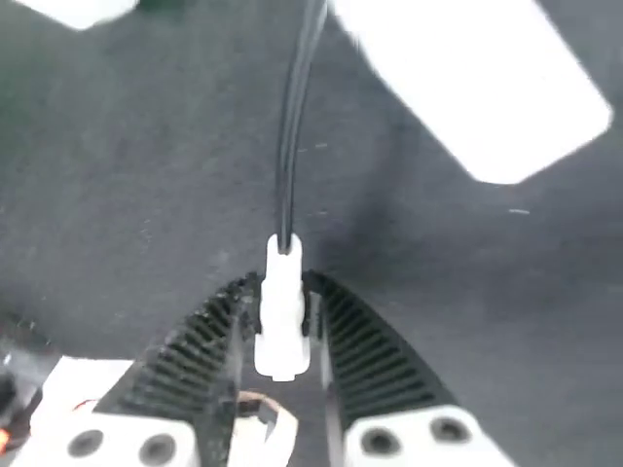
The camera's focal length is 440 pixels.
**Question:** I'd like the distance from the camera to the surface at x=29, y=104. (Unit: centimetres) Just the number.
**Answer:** 12.7

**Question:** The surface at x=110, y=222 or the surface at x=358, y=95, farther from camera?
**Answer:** surface at x=110, y=222

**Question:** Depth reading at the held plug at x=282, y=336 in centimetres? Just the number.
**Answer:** 12.4

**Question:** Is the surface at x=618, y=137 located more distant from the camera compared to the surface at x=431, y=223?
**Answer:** no

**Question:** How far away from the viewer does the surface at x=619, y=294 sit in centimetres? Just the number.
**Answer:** 14.0

